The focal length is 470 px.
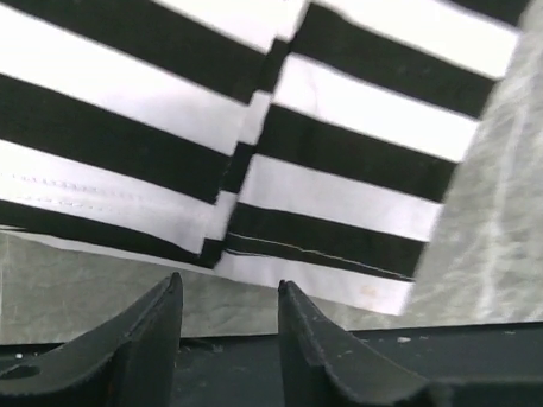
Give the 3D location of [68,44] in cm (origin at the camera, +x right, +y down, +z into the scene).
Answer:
(-6.5, -5.1, 14.9)

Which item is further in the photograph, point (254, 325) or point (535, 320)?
point (535, 320)

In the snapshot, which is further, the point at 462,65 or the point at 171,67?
the point at 462,65

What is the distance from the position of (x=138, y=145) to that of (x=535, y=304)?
249mm

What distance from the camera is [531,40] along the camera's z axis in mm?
220

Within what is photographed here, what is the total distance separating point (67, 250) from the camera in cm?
16.7

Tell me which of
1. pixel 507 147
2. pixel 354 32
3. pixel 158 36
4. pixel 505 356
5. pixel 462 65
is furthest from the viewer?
pixel 505 356

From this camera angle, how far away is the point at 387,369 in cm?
7.8

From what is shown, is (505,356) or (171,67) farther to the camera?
(505,356)

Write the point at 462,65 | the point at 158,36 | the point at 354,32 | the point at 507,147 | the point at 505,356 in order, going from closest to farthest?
the point at 158,36 < the point at 354,32 < the point at 462,65 < the point at 507,147 < the point at 505,356

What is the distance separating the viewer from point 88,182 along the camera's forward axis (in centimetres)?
16.3

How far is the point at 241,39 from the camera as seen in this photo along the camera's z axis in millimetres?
170

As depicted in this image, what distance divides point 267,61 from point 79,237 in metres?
0.096

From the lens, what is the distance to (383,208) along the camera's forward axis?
21.6 cm

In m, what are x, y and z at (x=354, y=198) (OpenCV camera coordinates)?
(0.037, -0.002, 0.209)

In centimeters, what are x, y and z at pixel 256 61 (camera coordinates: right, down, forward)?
(-0.6, -5.2, 17.4)

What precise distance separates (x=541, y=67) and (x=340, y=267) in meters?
0.133

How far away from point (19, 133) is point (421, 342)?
0.217 metres

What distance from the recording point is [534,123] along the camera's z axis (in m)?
0.236

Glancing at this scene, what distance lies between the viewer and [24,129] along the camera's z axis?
0.150 m

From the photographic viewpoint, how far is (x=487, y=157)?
0.231 meters

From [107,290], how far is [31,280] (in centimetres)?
2.8

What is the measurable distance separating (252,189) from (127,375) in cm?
11.6
